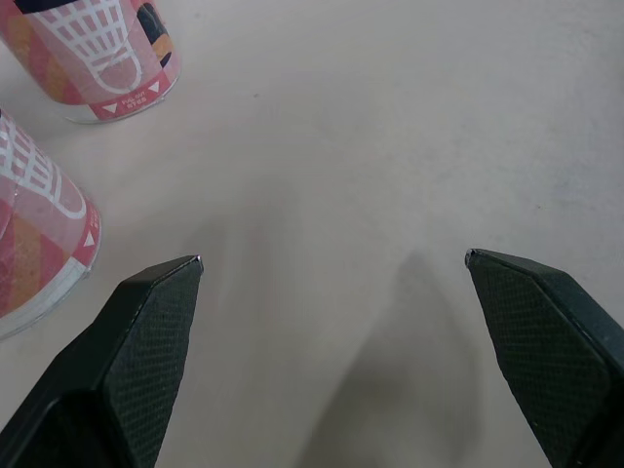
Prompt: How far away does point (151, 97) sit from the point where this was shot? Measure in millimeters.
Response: It's roughly 188 mm from the lens.

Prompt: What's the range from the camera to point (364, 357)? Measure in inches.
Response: Approximately 4.2 in.

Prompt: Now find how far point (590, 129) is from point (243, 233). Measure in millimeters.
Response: Around 138 mm.

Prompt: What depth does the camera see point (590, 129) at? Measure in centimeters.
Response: It's 14.6 cm away.

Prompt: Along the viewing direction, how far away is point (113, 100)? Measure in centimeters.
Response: Depth: 18.1 cm.

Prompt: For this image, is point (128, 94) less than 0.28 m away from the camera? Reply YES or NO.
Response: YES

